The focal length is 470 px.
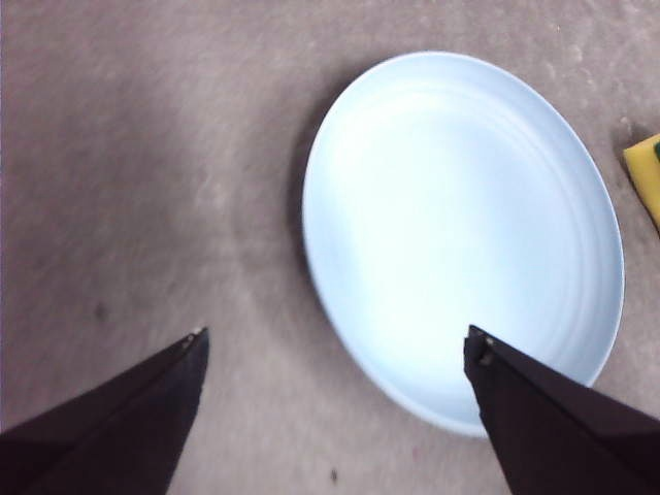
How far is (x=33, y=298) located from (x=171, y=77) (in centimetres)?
12.2

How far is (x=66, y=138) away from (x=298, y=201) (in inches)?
4.27

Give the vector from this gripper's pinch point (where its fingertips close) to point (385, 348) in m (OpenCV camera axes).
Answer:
(0.024, 0.023, 0.102)

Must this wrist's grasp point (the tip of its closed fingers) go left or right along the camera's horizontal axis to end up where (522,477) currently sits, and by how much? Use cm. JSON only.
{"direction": "right", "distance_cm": 4.0}

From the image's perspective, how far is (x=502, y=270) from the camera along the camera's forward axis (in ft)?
0.902

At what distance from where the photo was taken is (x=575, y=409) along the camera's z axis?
0.279ft

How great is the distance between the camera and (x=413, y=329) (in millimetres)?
244

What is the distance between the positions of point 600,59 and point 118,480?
1.400ft

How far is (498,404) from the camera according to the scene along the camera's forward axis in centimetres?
11.0

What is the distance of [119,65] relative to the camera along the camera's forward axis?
0.227 metres

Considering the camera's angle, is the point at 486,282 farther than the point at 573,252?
No

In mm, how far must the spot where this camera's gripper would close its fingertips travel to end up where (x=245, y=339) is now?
94

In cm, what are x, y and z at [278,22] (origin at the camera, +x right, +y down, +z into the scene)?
(-3.4, -12.9, 26.8)

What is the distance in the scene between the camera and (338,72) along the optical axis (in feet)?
0.900

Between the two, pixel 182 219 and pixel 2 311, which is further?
pixel 182 219

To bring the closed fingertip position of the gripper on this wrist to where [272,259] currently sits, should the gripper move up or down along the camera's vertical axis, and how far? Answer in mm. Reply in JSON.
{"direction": "up", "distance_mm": 21}

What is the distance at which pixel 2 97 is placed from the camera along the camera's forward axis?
0.668 feet

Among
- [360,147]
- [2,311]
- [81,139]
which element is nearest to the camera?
[2,311]

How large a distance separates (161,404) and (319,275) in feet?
0.428

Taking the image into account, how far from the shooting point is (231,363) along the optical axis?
0.691ft

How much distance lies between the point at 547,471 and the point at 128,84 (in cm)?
23.0

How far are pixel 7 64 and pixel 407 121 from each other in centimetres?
19.9

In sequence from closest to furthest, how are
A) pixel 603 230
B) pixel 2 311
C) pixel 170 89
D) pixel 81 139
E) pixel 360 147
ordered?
pixel 2 311, pixel 81 139, pixel 170 89, pixel 360 147, pixel 603 230

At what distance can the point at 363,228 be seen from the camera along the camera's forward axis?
9.76 inches

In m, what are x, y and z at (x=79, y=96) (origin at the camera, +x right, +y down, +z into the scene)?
(-0.118, -0.070, 0.216)

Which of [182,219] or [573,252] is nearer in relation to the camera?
[182,219]

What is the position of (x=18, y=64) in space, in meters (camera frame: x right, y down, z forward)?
(-0.143, -0.082, 0.210)
